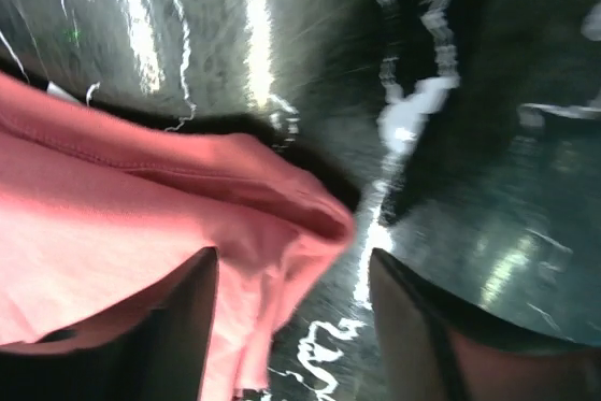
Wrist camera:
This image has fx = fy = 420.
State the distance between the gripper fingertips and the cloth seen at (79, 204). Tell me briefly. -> 0.08 m from the fingertips.
